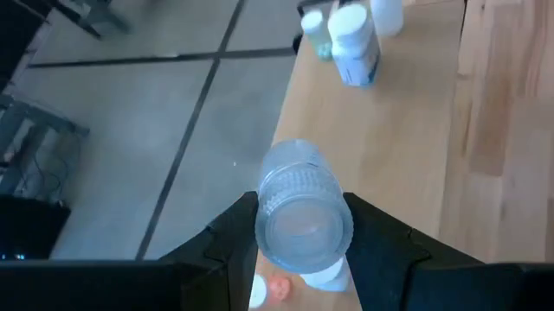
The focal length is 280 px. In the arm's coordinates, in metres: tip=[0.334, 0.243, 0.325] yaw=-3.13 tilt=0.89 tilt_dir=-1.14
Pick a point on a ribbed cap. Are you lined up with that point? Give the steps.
Ribbed cap: pixel (303, 207)
Where the gripper would land if it went straight down: (304, 206)
Error right in the picture ~ 0.008 m
Error up in the picture ~ -0.006 m
Picture right, in the arm's axes = (cos(yaw), sin(yaw)) = (cos(-3.13), sin(-3.13)) = (-1.000, -0.012)
Picture up, in the arm's axes = (-sin(yaw), cos(yaw)) = (0.012, -1.000)
Move = error right * picture right + error up * picture up = 0.008 * (-1.000, -0.012) + (-0.006) * (0.012, -1.000) = (-0.008, 0.006) m
Goal = tip + move = (0.334, 0.243) + (-0.008, 0.006) = (0.326, 0.249) m
Distance to move = sqrt((-0.008)**2 + 0.006**2) = 0.010 m
Lined up (within 0.02 m)? 0.010 < 0.02, so yes
